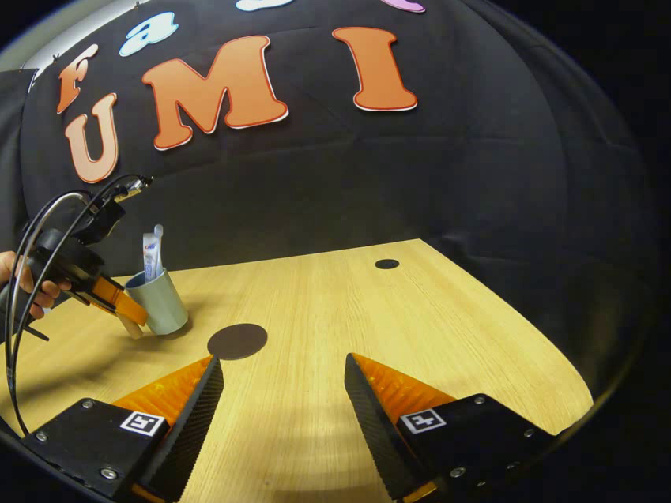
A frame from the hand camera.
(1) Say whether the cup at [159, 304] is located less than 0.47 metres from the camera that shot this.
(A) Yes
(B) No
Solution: (A)
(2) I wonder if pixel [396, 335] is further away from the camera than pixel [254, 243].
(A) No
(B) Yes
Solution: (A)
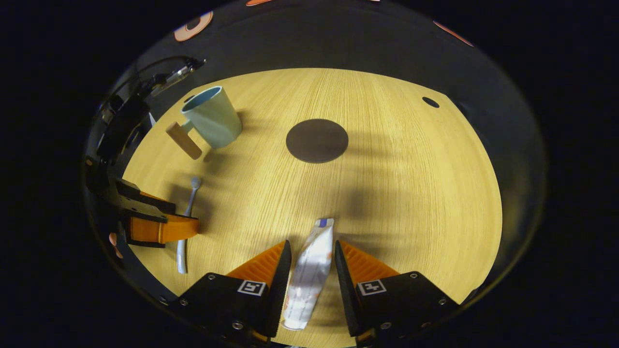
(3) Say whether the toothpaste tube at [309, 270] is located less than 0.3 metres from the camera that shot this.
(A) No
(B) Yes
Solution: (B)
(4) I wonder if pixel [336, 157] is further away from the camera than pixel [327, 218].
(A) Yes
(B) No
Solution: (A)
